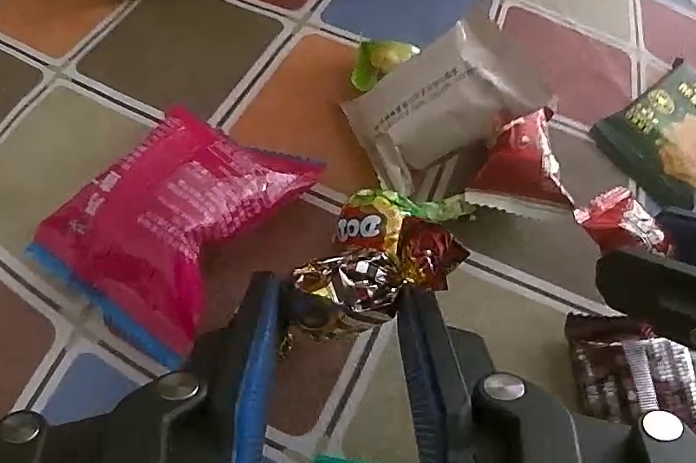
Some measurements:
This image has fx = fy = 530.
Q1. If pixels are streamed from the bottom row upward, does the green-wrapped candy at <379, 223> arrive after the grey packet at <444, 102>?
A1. no

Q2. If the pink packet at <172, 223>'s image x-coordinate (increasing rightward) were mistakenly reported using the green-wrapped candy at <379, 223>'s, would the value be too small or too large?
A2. too large

